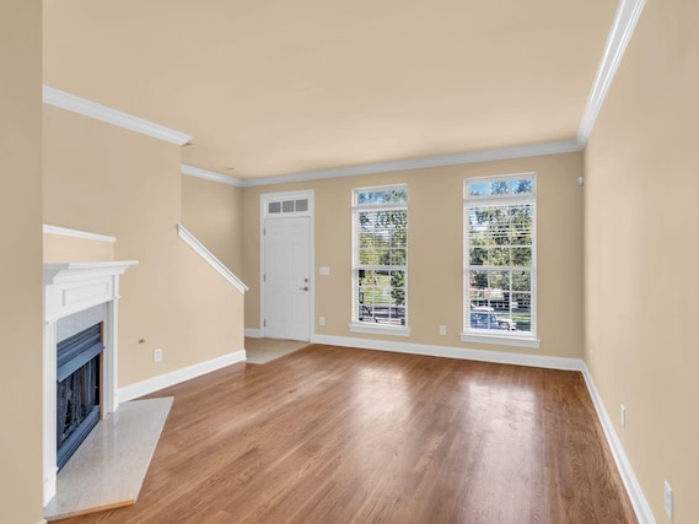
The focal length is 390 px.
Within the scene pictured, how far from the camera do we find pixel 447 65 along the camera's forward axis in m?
2.64

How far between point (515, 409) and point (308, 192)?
13.9 feet

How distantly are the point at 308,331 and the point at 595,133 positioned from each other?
4.58 m

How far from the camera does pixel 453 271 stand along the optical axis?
505 centimetres

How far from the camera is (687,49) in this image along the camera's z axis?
1.30 m

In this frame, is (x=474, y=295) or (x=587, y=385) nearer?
(x=587, y=385)

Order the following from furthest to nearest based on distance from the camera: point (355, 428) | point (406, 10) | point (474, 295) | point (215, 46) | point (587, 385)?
1. point (474, 295)
2. point (587, 385)
3. point (355, 428)
4. point (215, 46)
5. point (406, 10)

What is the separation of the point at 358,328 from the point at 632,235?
13.5 ft

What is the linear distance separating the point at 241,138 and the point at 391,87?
1990mm

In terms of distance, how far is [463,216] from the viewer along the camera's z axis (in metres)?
5.01

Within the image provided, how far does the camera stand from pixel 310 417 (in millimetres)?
3207

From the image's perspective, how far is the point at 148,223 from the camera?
390cm

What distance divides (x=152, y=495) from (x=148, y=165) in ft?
9.83

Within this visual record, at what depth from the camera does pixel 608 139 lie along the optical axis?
271 centimetres

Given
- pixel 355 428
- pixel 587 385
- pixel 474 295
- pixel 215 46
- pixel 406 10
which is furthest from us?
pixel 474 295

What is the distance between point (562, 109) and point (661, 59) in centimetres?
202

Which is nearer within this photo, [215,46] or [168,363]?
[215,46]

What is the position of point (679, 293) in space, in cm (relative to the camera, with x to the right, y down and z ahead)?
(125, 12, 141)

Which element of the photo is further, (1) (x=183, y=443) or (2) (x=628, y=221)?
(1) (x=183, y=443)

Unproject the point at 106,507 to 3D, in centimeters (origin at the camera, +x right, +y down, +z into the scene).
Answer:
(-127, 129, 208)

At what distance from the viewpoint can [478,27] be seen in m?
2.21

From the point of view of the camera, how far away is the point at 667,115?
150 cm

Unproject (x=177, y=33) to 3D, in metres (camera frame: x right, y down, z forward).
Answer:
(-1.01, -1.35, 2.32)
